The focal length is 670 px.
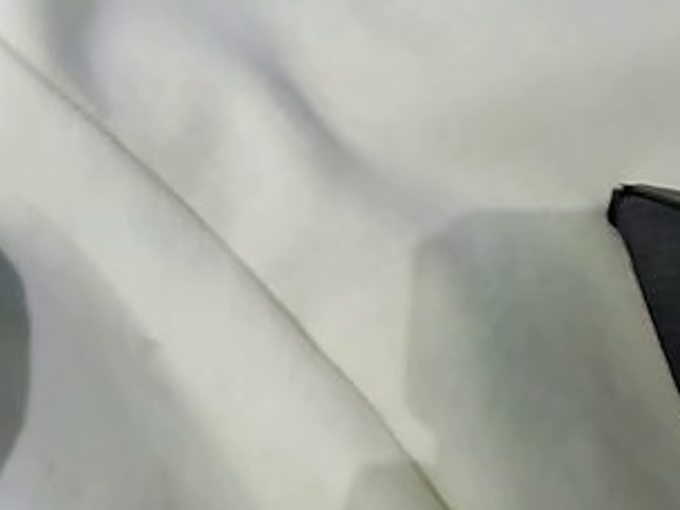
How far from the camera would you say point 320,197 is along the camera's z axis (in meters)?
0.10

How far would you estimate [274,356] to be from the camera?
0.09 meters

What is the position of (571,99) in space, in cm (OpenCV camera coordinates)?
(3.7, -2.5, 10.7)

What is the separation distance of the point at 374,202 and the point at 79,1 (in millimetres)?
52

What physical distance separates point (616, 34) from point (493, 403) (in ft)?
0.21

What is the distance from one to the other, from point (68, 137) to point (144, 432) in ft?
0.14

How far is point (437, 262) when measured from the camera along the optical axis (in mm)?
91

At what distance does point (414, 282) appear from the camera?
0.09 m

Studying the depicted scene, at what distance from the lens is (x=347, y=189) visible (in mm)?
98

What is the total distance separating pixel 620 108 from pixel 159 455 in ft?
0.28

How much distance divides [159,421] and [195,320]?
0.01 m

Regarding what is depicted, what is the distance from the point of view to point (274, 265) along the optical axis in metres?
0.09

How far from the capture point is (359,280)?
3.56 inches

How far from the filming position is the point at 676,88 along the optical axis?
0.11m

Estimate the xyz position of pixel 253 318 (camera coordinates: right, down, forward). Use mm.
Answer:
(-11, 8, 88)

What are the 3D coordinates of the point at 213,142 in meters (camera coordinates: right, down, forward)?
(-0.018, -0.017, 0.097)

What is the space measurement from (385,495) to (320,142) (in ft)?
0.16

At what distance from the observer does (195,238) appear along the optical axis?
0.09 meters
